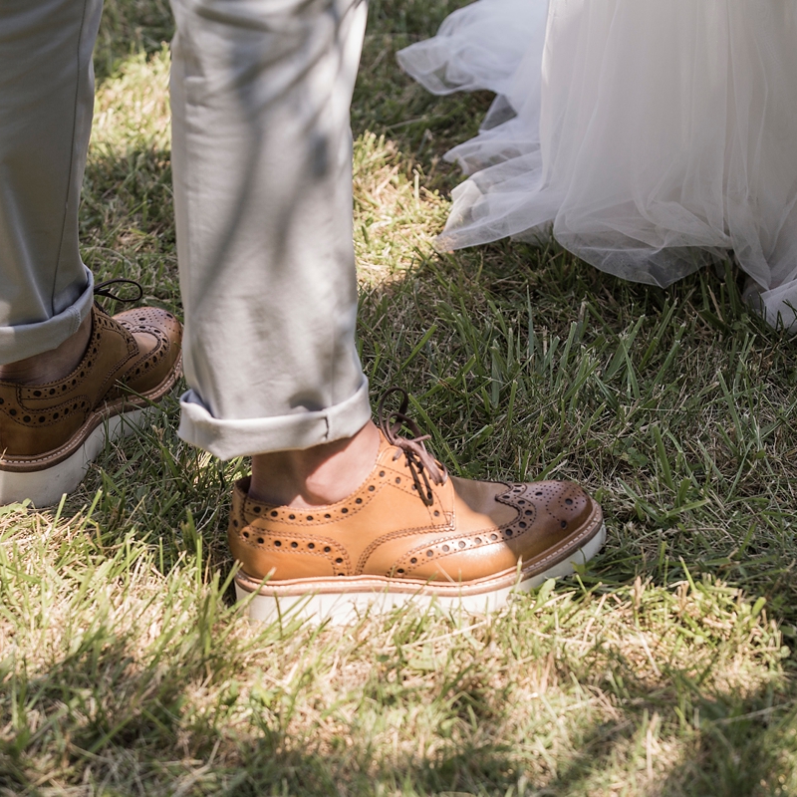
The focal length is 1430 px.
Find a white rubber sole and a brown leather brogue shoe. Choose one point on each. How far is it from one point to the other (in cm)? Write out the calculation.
White rubber sole: at (393, 601), depth ≈ 117.4 cm
Brown leather brogue shoe: at (407, 539), depth ≈ 116.2 cm
Offset across the image ≈ 5.4 cm
Depth offset = 117.4 − 116.2 = 1.2 cm
Total distance = √(offset across the image² + depth offset²) = √(5.4² + 1.2²) = 5.5 cm
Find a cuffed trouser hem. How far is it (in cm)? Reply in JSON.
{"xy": [272, 427], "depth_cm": 104.7}
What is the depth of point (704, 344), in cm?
152.8
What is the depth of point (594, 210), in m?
1.571
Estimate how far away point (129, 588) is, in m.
1.194
